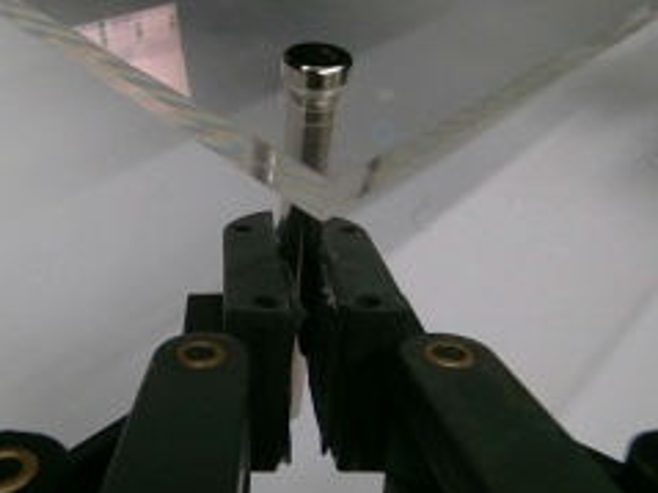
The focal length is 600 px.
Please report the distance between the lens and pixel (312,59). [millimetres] Roughly 84 mm.
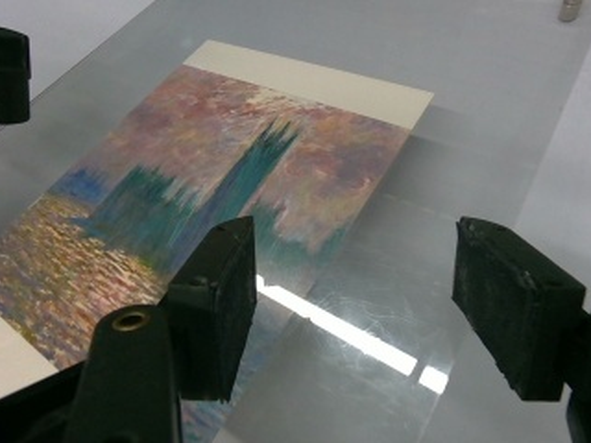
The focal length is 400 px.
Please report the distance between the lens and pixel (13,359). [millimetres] Roughly 140 mm.
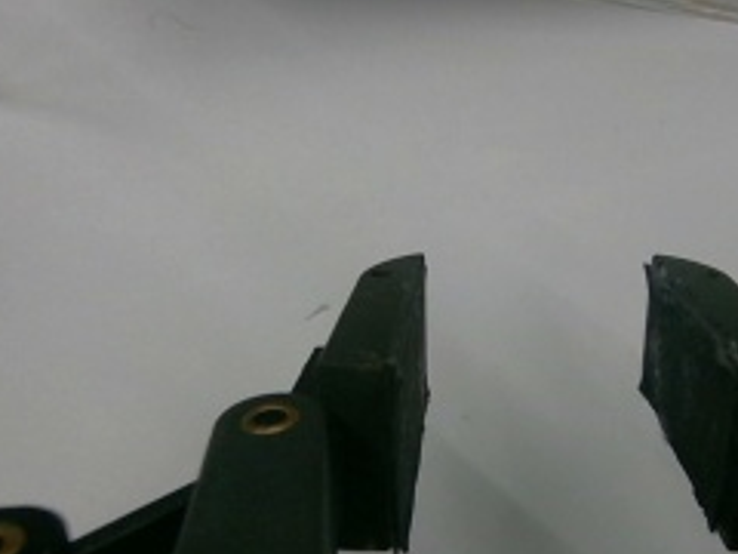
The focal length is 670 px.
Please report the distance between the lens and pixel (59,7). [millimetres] Roughly 226 mm.
